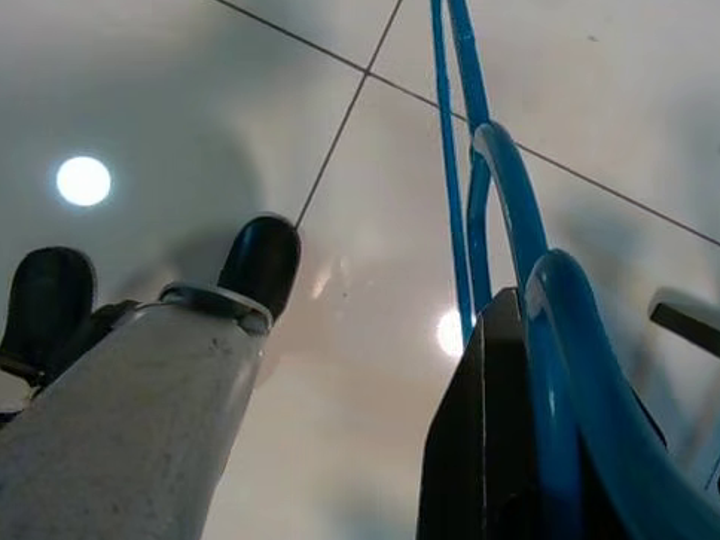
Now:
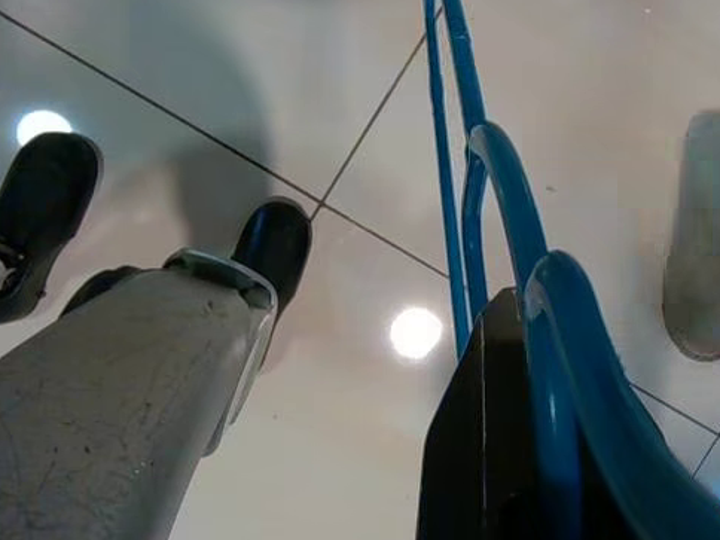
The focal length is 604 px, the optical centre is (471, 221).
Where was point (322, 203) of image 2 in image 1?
[368, 70]
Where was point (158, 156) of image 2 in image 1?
[206, 38]
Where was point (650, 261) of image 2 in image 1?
[702, 102]
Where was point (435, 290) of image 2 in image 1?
hidden
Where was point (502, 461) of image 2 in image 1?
on the gripper
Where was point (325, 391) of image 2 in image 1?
[393, 264]
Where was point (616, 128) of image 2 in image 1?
out of view
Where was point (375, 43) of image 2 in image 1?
out of view
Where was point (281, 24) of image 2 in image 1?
out of view
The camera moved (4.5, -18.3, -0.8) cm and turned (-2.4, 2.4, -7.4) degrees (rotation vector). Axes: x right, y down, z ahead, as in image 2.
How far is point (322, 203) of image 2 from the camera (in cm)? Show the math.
In image 1: (368, 70)
Lens distortion: small
Corrected for the turn = (368, 70) rotated by (2.4, -2.4, 7.4) degrees = (363, 28)
Parallax in y = 28 - 203 = -175 px
Pixels from centre = 28 - 221 = -193 px
Depth = (focal length × move down - pixels from centre × move ahead) / parallax = (604 × (-18.3) - (-193) × (-0.8)) / (-175) = (-11053.2 - 154.4) / (-175) = -11207.6 / (-175) = 64.0 cm
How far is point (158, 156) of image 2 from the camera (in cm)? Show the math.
In image 1: (206, 38)
Lens distortion: small
Corrected for the turn = (206, 38) rotated by (2.4, -2.4, 7.4) degrees = (200, -29)
Parallax in y = -29 - 156 = -185 px
Pixels from centre = -29 - 221 = -250 px
Depth = (focal length × move down - pixels from centre × move ahead) / parallax = (604 × (-18.3) - (-250) × (-0.8)) / (-185) = (-11053.2 - 200) / (-185) = -11253.2 / (-185) = 60.8 cm
